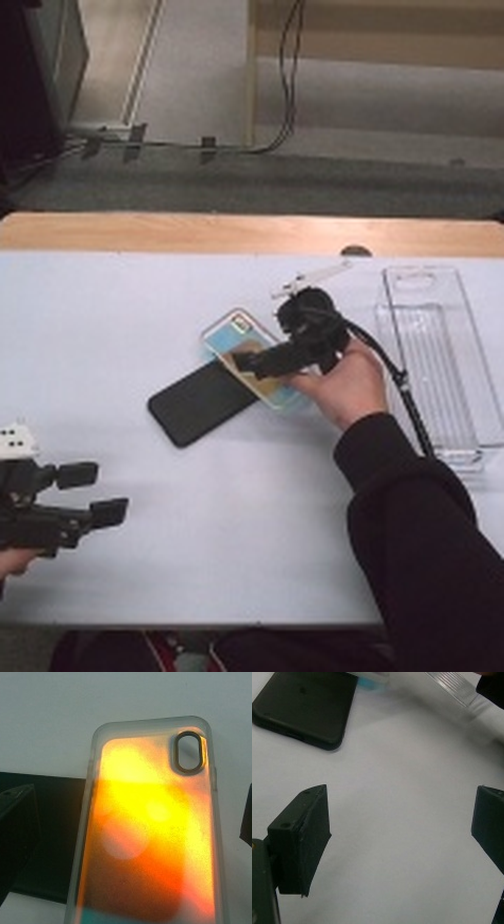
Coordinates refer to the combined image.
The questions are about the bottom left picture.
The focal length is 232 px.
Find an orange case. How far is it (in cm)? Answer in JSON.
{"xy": [149, 832], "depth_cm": 13.0}
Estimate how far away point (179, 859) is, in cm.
12.2
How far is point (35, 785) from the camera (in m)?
0.160
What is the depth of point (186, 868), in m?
0.120
